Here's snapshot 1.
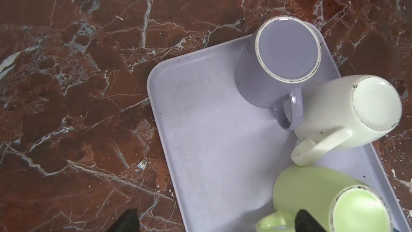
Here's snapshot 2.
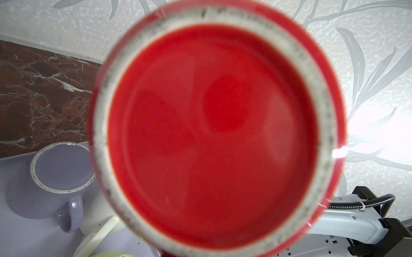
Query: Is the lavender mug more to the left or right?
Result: left
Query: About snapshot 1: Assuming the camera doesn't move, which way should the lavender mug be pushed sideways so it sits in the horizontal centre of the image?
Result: left
